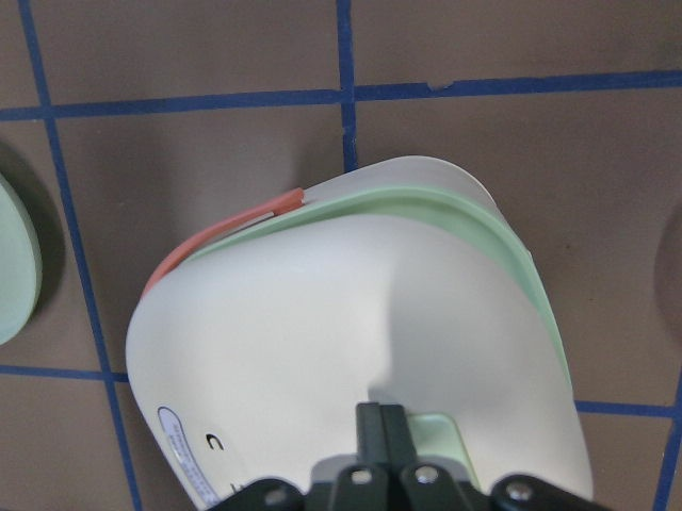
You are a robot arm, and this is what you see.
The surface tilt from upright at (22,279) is 82°.
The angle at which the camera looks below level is 67°.
